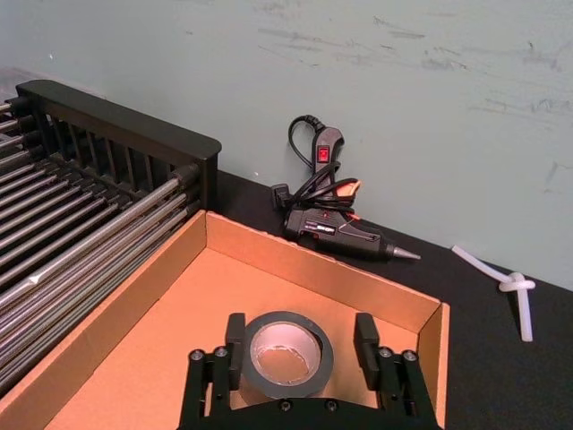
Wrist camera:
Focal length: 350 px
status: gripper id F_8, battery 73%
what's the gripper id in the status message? F_8
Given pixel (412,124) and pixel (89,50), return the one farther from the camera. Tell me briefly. Pixel (89,50), by depth.
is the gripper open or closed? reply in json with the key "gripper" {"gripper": "open"}
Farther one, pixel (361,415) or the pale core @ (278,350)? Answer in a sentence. The pale core @ (278,350) is the farther one.
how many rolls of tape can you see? just one
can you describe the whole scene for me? a black gripper is reaching over a shallow cardboard box with a roll of grey tape in it. to the left there's a rack of metal rods with a black end piece, and behind the box a dark tool with a pointed metal tip and a bundled cord rests against a scuffed pale wall. a knotted white tube or cord lies on the black surface to the right.
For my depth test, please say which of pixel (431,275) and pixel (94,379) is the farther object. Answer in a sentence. My answer is pixel (431,275).
